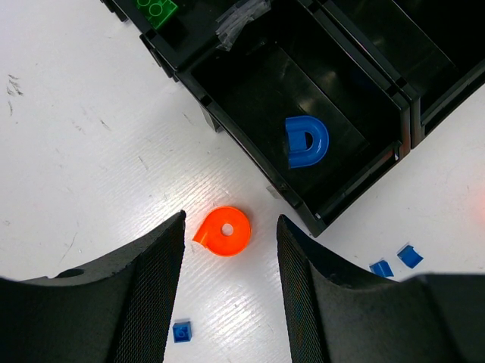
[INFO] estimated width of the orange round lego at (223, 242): 4.6 cm
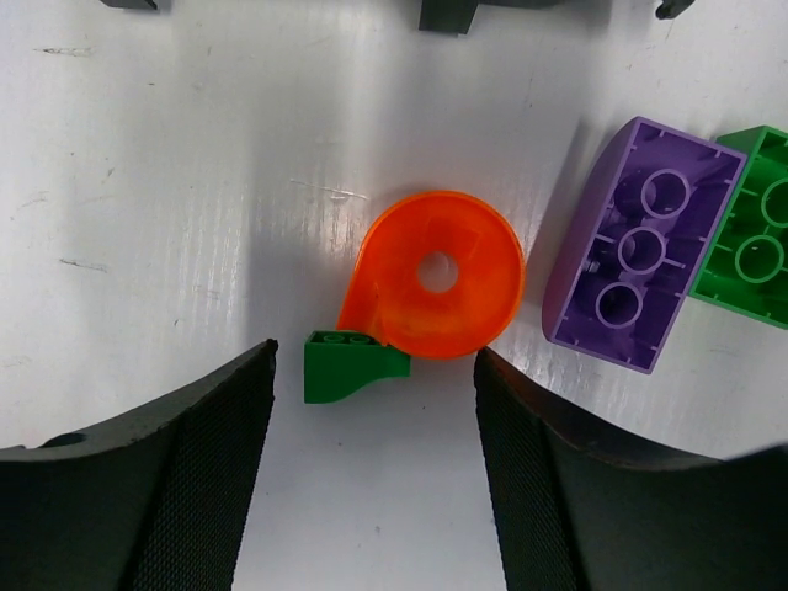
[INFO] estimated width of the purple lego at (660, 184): 3.5 cm
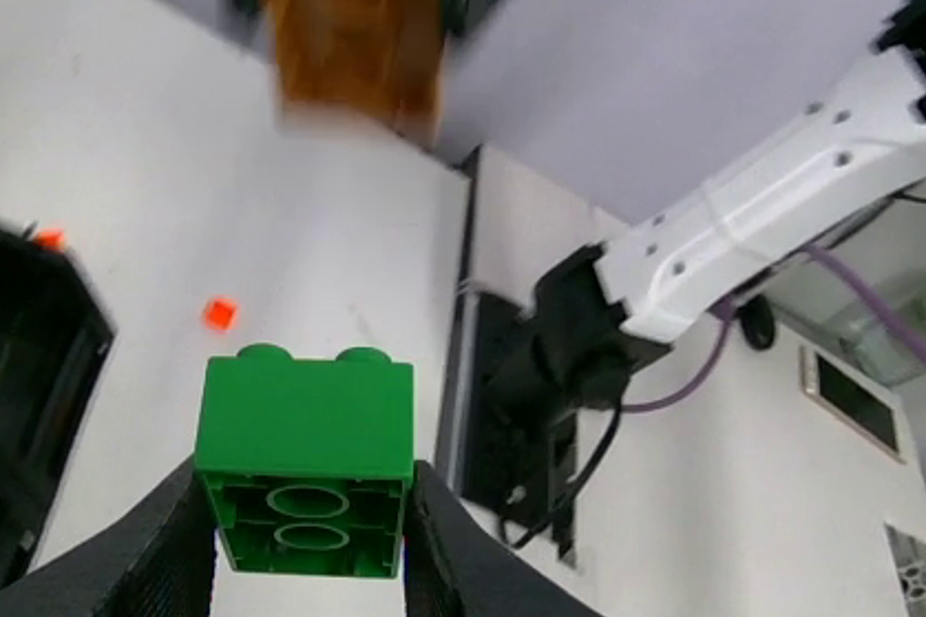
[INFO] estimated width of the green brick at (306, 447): 3.2 cm
